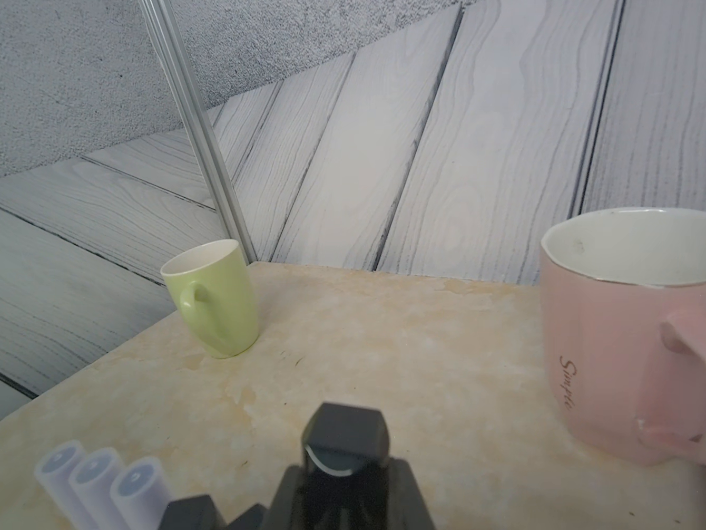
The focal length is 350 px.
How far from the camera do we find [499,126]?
0.344 metres

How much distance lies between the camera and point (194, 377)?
340 mm

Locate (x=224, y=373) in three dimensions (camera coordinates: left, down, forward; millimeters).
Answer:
(125, 98, 336)

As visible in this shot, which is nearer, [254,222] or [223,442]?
[223,442]

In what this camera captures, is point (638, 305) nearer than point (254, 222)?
Yes

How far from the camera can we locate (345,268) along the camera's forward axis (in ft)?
1.581

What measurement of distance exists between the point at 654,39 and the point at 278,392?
38.1cm

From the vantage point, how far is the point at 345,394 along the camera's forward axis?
0.275 metres

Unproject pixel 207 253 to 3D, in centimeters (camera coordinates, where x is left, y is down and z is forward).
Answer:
(15.5, -1.0, 37.0)

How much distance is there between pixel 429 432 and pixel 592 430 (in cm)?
8.8

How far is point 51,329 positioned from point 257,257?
0.972 feet

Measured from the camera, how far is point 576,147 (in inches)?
12.52

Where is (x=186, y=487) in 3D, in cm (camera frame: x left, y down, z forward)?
(11.4, 14.1, 23.4)

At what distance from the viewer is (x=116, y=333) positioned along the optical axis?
0.482 m

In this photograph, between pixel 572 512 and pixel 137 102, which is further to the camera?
pixel 137 102

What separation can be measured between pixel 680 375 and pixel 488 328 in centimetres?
15.5

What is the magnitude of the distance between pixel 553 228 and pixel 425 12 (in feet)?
0.847

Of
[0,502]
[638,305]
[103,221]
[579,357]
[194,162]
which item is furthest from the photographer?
[194,162]

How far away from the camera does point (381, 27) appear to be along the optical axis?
14.66 inches

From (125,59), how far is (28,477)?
1.577 ft

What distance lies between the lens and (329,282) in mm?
455

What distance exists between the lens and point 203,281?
31.4cm

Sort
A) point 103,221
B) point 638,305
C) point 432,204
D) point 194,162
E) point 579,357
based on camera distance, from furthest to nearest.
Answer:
point 194,162
point 103,221
point 432,204
point 579,357
point 638,305
